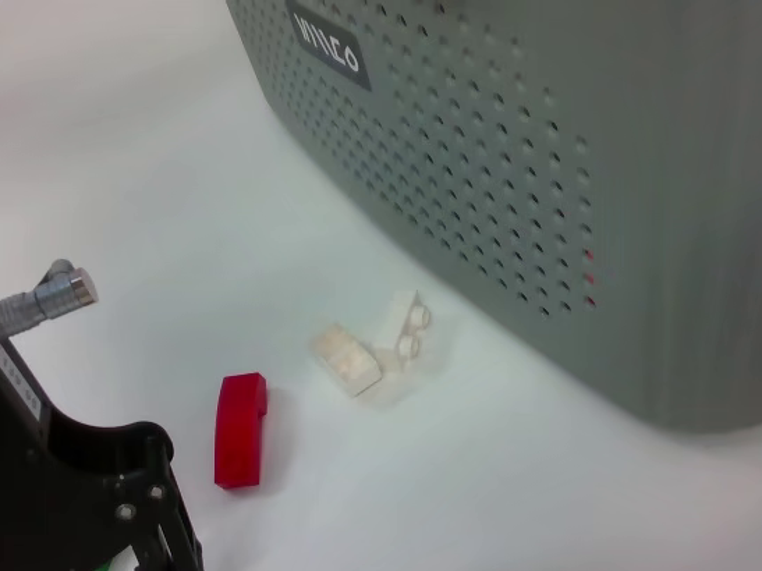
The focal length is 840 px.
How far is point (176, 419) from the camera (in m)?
0.351
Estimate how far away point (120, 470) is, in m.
0.227
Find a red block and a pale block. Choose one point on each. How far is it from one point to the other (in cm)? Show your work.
Red block: at (240, 431), depth ≈ 31.9 cm
Pale block: at (347, 360), depth ≈ 33.7 cm
Gap across the image ≈ 4.9 cm
Depth gap = 33.7 - 31.9 = 1.8 cm
Straight-line distance = sqrt(gap across the image^2 + depth gap^2) = sqrt(4.9^2 + 1.8^2) = 5.2 cm
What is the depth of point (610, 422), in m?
0.296
